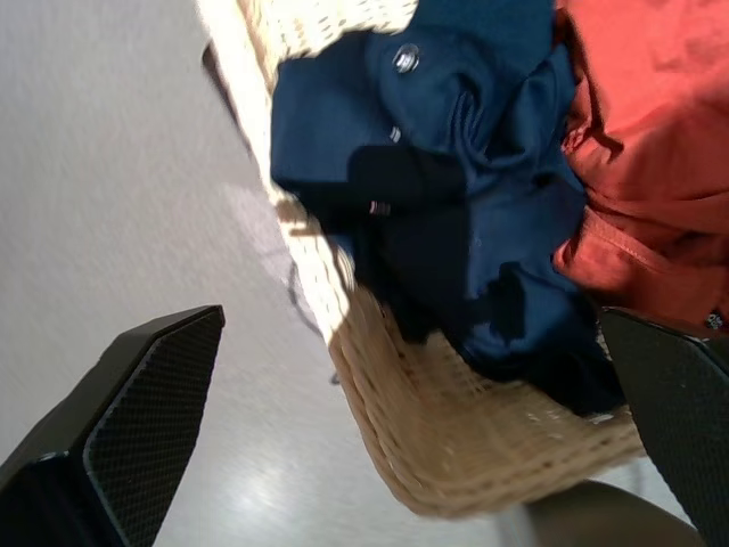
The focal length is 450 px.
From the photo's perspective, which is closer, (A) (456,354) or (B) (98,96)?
(A) (456,354)

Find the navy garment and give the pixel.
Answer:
(456, 194)

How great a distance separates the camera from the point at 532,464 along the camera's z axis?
7.84 inches

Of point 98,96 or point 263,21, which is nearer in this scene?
point 263,21

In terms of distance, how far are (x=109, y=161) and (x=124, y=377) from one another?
682 mm

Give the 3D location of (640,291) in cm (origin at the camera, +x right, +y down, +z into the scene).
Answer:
(13.3, 0.6, 20.9)

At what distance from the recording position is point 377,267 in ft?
0.743

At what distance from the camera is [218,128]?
0.623 meters

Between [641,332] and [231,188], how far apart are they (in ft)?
1.981

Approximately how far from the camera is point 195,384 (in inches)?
3.78

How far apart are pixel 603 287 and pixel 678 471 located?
0.517 ft

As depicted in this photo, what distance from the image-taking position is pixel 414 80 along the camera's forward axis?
0.601 ft

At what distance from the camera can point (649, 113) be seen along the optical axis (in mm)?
201

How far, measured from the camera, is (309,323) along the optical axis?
2.072 ft

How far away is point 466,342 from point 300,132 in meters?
0.128

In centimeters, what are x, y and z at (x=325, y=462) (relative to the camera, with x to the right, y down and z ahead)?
(-5.1, 26.6, 64.2)

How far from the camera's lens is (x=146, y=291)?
2.140 feet
